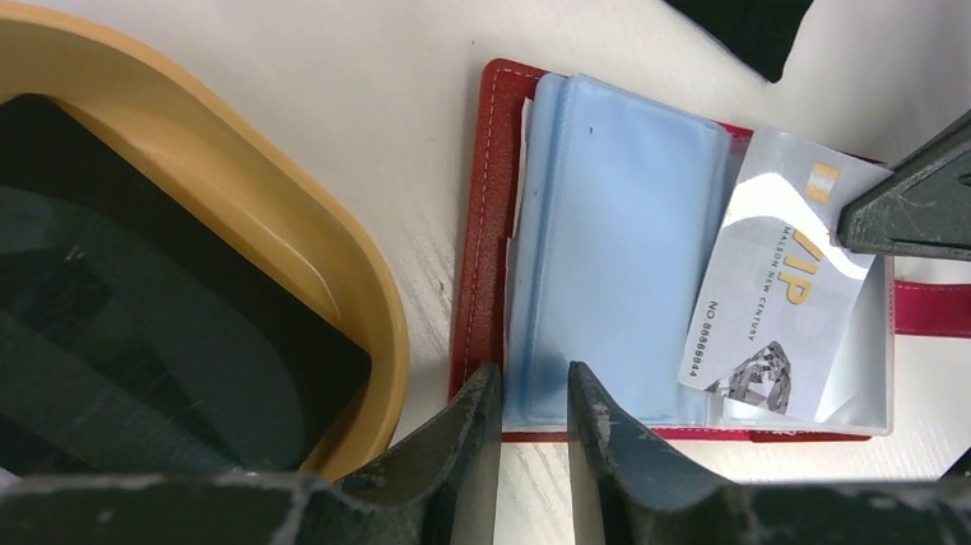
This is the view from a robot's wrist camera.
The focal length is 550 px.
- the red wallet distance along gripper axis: 44mm.
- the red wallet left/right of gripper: Right.
